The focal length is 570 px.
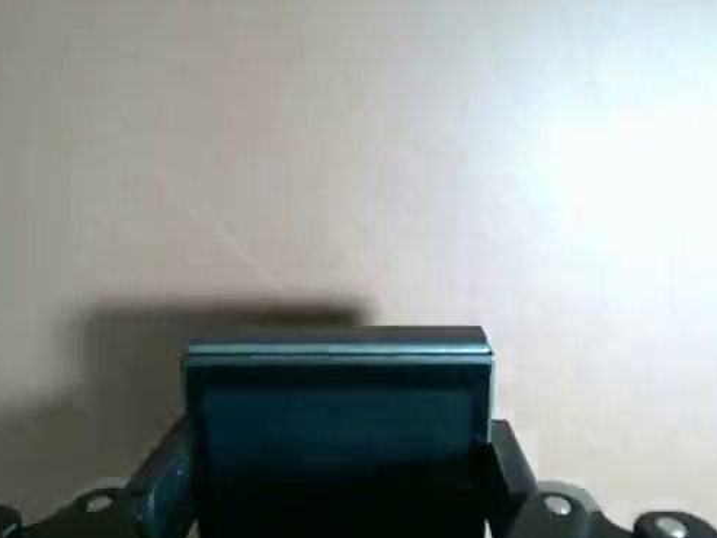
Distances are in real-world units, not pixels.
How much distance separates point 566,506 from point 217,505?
3.24 inches

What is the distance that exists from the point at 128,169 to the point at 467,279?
0.370 ft

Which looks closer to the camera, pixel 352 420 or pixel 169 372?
pixel 352 420

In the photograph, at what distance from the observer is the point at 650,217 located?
0.175 metres

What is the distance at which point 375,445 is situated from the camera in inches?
5.31

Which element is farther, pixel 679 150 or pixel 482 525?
pixel 679 150

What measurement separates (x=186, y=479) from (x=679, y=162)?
0.166 m

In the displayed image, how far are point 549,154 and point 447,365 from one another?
81mm

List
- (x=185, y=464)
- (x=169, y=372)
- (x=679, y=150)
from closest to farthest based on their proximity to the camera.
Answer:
(x=185, y=464) → (x=679, y=150) → (x=169, y=372)

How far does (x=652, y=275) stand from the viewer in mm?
180

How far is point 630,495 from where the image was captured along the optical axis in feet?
0.649

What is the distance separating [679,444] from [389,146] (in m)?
0.143

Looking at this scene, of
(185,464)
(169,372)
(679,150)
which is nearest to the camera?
(185,464)

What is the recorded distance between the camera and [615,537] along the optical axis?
3.93 inches

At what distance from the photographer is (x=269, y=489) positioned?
0.453 ft

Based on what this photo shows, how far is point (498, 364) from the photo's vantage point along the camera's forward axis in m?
0.188

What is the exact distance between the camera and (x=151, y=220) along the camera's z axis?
0.592ft

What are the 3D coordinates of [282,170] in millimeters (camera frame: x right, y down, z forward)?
(-24, -31, 177)

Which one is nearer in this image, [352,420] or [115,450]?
[352,420]

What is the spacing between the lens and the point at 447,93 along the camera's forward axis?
169 mm

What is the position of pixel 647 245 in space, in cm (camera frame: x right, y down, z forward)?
(9.3, -0.8, 17.7)

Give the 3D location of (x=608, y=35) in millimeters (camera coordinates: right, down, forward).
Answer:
(75, -70, 163)

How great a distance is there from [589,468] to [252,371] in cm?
13.1
